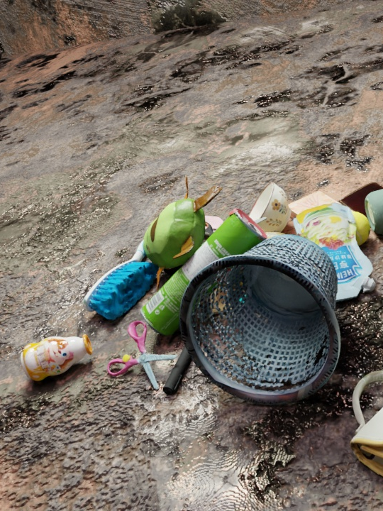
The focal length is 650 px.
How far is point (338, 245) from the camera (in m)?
1.095
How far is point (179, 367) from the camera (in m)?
1.008
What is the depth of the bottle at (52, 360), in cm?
106.7
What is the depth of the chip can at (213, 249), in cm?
106.4
